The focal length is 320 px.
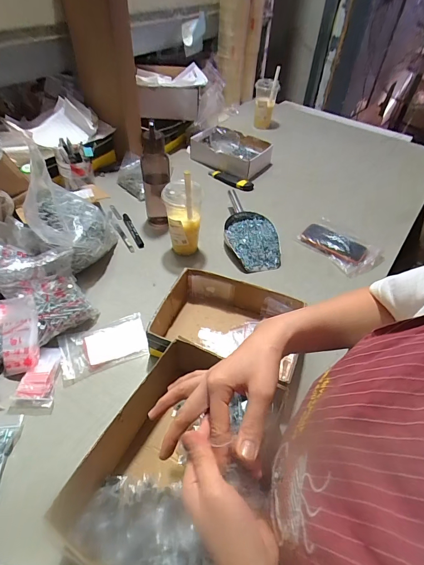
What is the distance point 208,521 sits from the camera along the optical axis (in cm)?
26.1

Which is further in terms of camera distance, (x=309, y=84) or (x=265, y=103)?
(x=309, y=84)

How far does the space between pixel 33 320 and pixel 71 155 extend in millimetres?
481

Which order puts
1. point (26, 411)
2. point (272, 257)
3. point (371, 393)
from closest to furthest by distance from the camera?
1. point (371, 393)
2. point (26, 411)
3. point (272, 257)

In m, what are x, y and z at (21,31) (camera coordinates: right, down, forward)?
(-0.449, -0.594, 0.765)

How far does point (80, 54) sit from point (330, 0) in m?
1.987

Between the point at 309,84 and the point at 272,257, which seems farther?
the point at 309,84

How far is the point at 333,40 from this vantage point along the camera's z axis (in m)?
2.087

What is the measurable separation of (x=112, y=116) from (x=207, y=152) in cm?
39.6

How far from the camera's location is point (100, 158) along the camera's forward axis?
3.299 ft

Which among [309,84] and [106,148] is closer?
[106,148]

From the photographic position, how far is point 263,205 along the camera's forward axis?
1034 mm

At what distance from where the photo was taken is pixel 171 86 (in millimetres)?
1008

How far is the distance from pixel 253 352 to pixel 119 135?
862 mm

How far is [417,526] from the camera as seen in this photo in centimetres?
18.0

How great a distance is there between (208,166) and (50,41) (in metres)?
0.526

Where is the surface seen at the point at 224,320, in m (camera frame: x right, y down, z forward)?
(0.025, 0.075, 0.649)

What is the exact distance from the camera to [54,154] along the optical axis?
84.0 centimetres

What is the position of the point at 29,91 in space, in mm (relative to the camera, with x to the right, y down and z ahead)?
(-570, -596, 1010)

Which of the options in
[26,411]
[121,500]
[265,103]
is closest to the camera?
[121,500]

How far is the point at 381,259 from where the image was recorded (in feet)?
2.594

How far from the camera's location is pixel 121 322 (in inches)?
24.76

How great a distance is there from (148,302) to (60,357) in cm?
19.1
